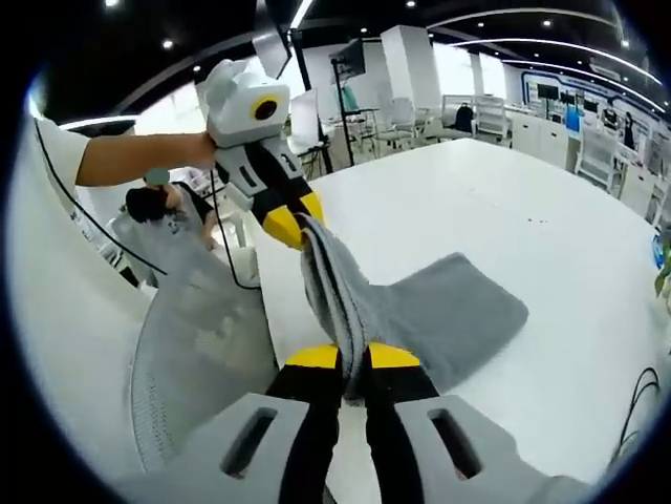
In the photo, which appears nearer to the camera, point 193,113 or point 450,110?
point 450,110

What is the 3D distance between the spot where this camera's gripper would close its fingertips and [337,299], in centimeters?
2.9

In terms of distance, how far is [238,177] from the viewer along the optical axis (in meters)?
0.18

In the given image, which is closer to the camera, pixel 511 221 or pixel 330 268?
pixel 330 268

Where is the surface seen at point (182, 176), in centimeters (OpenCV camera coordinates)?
(-280.9, -115.8, 288.5)

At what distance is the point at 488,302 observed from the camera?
274mm

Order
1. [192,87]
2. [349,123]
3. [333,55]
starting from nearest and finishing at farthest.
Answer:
[333,55] < [349,123] < [192,87]

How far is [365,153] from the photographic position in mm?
3521

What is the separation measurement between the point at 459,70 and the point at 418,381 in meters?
6.64

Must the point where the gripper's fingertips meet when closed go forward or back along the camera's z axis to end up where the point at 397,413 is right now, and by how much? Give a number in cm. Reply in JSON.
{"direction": "back", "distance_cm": 7.6}

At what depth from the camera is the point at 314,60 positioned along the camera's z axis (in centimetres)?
353.0

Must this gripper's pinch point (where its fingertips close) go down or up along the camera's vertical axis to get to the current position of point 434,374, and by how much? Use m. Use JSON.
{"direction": "down", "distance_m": 0.098}

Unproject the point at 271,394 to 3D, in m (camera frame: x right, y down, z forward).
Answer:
(-0.026, 0.052, 0.060)

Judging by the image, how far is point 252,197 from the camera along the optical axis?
183mm

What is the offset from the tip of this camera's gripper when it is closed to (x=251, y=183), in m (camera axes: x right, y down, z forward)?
(-0.101, -0.113, 0.060)

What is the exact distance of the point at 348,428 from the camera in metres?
0.19

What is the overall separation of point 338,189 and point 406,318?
21.24 inches

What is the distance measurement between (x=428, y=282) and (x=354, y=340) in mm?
259

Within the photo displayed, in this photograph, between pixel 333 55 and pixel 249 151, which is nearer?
pixel 249 151

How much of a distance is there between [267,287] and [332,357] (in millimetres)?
365

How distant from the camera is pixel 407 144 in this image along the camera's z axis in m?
3.57

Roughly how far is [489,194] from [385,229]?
0.34m

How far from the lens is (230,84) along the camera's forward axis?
134 millimetres

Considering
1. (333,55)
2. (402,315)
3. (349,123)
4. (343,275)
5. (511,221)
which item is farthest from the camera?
(349,123)

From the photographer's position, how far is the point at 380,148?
3577 millimetres

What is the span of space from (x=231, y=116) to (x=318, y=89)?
16.244ft

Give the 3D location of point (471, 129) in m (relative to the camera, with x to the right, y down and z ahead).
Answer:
(1.508, -1.402, 2.128)
